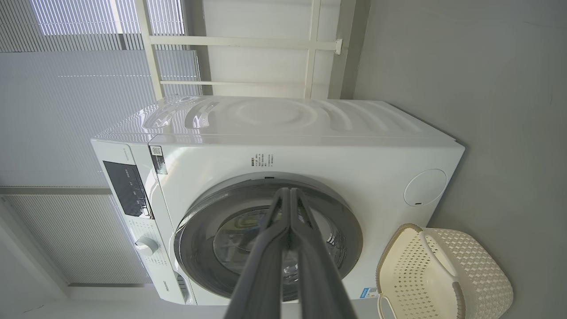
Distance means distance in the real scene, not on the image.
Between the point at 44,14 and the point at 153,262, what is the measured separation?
126.2cm

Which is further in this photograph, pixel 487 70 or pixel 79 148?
pixel 79 148

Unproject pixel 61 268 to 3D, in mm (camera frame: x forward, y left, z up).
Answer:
(1715, 1847, -928)

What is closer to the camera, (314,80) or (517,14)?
(517,14)

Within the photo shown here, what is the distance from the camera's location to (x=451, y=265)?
0.378m

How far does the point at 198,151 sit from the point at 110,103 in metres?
1.046

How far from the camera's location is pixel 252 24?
1017mm

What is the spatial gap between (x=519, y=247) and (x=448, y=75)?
1.331 feet

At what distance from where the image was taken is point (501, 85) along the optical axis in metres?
0.403

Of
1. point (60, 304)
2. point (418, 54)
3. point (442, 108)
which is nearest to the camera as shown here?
point (442, 108)

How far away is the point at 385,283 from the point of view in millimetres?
604

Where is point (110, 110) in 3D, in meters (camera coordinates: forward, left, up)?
(1.136, 0.915, 0.248)

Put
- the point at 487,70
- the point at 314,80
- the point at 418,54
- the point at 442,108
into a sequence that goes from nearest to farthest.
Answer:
the point at 487,70
the point at 442,108
the point at 418,54
the point at 314,80

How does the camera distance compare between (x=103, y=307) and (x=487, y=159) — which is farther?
(x=103, y=307)

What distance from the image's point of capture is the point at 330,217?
18.77 inches

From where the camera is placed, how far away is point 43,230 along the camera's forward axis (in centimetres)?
151.8

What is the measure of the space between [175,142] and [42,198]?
1711 mm

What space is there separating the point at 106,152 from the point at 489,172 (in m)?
0.777

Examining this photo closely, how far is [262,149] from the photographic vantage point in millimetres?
435

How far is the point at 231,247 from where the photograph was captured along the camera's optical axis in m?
0.596

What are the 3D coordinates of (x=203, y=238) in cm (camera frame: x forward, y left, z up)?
(52.7, 19.1, -19.6)

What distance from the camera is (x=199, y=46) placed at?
101.8 centimetres

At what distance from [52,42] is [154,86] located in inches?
21.59
